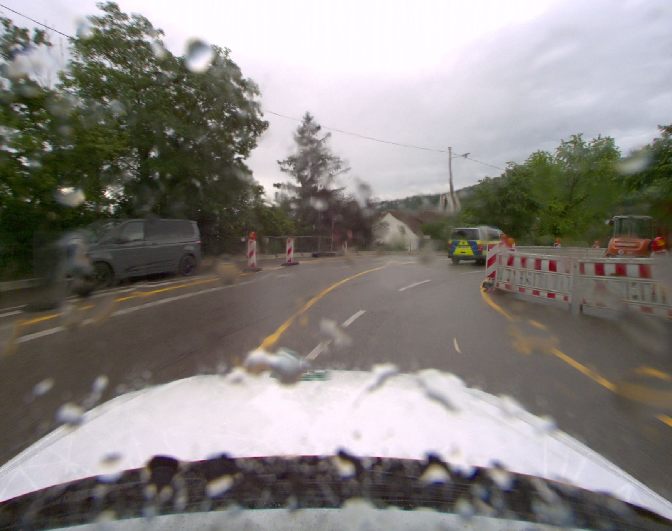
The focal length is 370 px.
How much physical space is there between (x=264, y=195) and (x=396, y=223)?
3630cm

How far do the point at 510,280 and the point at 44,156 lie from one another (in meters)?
15.9

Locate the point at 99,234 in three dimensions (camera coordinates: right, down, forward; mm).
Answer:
(-6218, -786, 9119)

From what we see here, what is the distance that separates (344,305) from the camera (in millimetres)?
8005

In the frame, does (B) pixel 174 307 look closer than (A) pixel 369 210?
Yes

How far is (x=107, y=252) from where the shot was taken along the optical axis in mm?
9354

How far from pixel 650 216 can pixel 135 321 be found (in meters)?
20.1

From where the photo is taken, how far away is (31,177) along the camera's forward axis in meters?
11.4

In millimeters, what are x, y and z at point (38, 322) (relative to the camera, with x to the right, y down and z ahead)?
(-5057, 971, 5935)

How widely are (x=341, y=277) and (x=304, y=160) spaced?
23646mm

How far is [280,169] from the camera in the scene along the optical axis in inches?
1438

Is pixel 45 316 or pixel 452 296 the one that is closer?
pixel 45 316

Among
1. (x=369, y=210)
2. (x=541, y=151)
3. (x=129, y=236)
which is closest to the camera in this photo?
(x=129, y=236)

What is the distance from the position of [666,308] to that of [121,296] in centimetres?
1056

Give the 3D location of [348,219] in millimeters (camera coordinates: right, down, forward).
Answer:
(782, -3407, 27686)

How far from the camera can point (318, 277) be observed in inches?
488

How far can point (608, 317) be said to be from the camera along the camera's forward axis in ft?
25.5

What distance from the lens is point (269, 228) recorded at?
79.1 feet

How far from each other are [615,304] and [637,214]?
12.7m

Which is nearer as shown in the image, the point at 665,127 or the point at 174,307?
the point at 174,307

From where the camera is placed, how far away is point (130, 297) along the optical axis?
8.33m

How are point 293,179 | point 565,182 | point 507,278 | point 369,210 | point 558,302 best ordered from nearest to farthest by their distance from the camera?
1. point 558,302
2. point 507,278
3. point 369,210
4. point 293,179
5. point 565,182

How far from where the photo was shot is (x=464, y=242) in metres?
19.7
